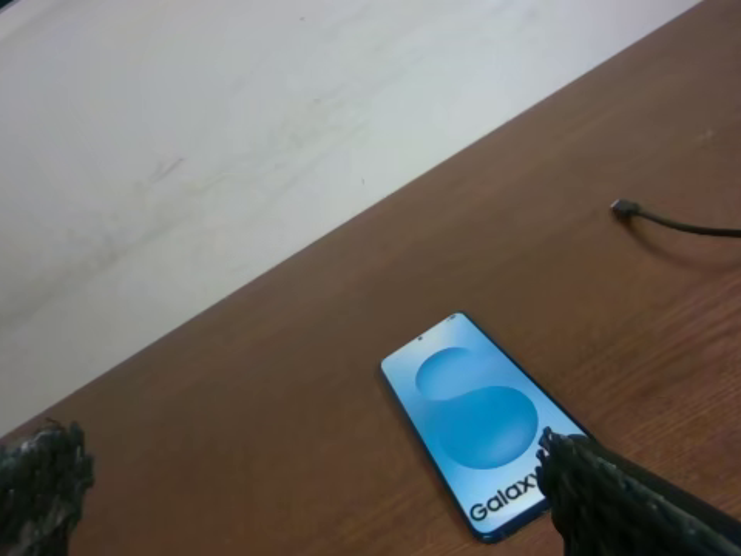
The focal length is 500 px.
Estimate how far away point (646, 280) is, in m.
0.318
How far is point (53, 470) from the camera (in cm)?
8.4
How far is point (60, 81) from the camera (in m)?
0.517
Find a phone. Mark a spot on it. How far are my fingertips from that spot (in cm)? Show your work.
Where the fingertips would meet: pixel (319, 456), depth ≈ 9.5 cm
Phone: pixel (480, 408), depth ≈ 29.6 cm
Ahead = object depth - fingertip depth = 29.6 - 9.5 = 20.1 cm
Right of the fingertips ≈ 9.3 cm
Down from the fingertips ≈ 4.3 cm
Distance = sqrt(ahead^2 + right^2 + down^2) = sqrt(20.1^2 + 9.3^2 + 4.3^2) = 22.6 cm
